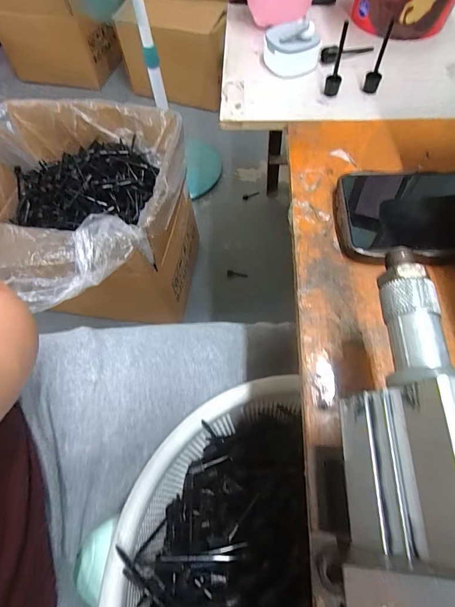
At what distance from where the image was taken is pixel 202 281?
1077 millimetres

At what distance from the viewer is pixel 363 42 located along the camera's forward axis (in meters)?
0.361

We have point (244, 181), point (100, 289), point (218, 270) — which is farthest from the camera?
point (244, 181)

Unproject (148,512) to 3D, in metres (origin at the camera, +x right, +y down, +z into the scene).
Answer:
(-0.077, 0.204, 0.365)

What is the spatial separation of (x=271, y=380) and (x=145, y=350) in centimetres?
14.2

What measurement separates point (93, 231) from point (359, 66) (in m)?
0.452

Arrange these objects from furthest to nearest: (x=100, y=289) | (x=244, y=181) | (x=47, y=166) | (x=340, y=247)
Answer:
1. (x=244, y=181)
2. (x=47, y=166)
3. (x=100, y=289)
4. (x=340, y=247)

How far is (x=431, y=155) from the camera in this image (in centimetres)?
28.3

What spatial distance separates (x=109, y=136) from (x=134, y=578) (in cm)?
82.4

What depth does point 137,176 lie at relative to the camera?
0.791 m

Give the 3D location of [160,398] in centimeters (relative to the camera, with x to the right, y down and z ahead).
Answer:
(-6.9, 9.7, 37.1)

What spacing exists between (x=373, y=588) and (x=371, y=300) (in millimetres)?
164

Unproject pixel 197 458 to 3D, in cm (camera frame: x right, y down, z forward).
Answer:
(-3.3, 17.4, 41.4)

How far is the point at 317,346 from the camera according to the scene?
8.72 inches

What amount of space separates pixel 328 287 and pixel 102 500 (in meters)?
0.291

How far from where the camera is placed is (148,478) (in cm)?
35.9

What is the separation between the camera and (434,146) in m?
0.285

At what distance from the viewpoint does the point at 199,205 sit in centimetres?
119.4

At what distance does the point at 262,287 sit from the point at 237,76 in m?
0.740

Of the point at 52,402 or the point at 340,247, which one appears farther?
the point at 52,402

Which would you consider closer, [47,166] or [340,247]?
[340,247]

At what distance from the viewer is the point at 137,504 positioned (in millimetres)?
352

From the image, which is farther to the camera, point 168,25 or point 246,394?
point 168,25
